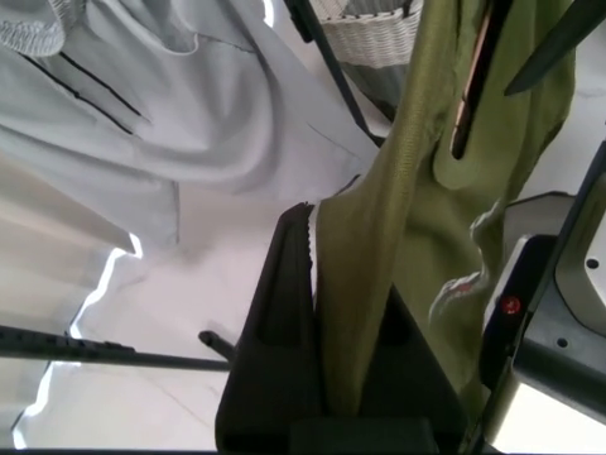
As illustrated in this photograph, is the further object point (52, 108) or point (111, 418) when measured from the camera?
point (111, 418)

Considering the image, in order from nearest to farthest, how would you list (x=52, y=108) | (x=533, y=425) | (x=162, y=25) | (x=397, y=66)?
(x=533, y=425)
(x=162, y=25)
(x=52, y=108)
(x=397, y=66)

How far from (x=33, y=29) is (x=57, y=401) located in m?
1.340

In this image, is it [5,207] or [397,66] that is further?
[5,207]

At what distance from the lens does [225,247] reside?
4.301ft

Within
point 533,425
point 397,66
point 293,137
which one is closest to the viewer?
point 533,425

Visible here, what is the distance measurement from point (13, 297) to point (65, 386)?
0.370 metres

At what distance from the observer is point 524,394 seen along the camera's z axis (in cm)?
28.9

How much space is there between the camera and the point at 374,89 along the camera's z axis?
3.342 ft

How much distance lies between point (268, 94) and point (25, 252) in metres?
1.013

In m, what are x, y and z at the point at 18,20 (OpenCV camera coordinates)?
(-0.305, -0.222, 0.418)

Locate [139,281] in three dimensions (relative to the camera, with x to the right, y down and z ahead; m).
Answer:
(-0.567, 0.188, 1.386)

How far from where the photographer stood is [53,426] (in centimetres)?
130.8

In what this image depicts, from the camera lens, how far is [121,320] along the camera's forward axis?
135.8cm

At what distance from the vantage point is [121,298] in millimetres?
1389

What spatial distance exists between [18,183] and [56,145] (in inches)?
26.04

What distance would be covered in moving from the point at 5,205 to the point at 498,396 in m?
1.254

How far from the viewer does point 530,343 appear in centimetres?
31.8

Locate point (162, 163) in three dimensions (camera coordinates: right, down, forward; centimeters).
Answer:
(-22.9, -10.3, 65.4)

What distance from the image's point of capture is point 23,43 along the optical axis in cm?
41.2

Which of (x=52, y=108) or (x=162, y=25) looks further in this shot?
(x=52, y=108)

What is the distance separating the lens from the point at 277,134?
68.8cm

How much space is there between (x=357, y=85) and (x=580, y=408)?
92.6 centimetres
